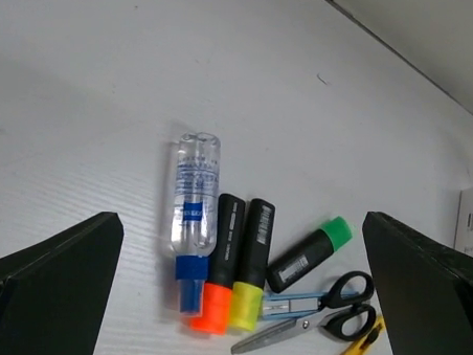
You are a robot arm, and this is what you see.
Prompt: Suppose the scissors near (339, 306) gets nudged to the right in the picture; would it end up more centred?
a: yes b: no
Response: b

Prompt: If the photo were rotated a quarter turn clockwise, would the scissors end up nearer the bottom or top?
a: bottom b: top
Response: a

